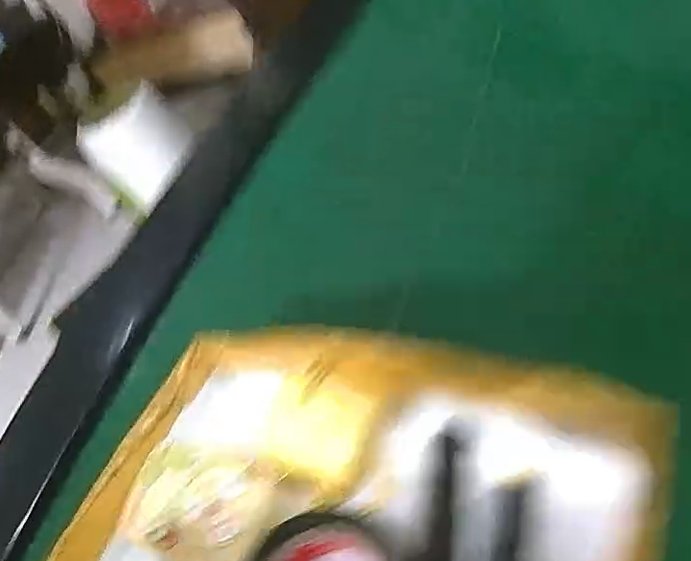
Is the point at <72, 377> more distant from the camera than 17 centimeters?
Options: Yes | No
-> Yes
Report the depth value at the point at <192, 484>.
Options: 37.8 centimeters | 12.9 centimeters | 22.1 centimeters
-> 22.1 centimeters
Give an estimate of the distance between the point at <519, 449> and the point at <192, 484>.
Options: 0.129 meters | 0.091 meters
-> 0.129 meters
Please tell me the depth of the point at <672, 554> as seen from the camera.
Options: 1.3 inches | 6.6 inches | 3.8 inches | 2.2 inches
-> 6.6 inches
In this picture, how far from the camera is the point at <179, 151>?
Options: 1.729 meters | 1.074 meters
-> 1.729 meters
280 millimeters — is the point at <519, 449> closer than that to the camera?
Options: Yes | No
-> Yes
